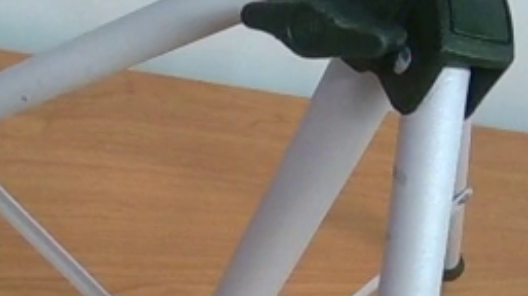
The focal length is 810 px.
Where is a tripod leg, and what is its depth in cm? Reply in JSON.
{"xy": [348, 105], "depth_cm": 19.4}
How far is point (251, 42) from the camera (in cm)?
53.8
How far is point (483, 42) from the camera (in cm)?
15.8
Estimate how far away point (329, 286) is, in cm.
45.3
